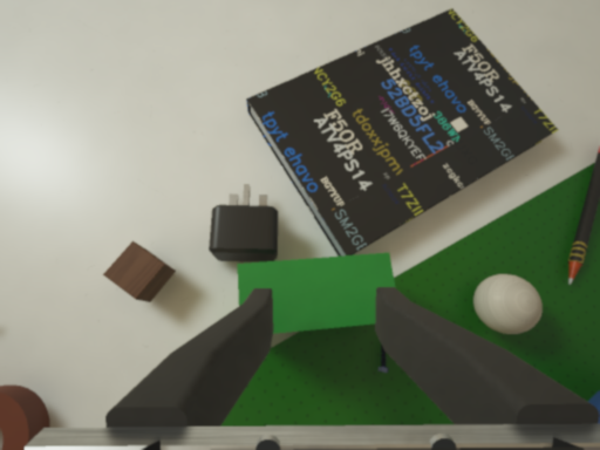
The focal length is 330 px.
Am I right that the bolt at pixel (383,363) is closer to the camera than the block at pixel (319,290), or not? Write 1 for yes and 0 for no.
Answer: 0
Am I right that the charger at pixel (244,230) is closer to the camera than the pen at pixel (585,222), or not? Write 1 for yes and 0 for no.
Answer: 1
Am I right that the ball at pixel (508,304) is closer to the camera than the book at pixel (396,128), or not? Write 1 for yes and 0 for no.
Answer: 1
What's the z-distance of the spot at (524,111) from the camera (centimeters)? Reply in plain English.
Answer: Along the camera's viewing axis, the spot at (524,111) is 28.2 cm out.
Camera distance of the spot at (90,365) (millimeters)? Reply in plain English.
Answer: The estimated depth of the spot at (90,365) from the camera is 218 mm.
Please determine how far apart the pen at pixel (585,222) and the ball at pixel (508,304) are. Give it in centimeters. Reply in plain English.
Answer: Going straight from the pen at pixel (585,222) to the ball at pixel (508,304) covers 12.1 cm.
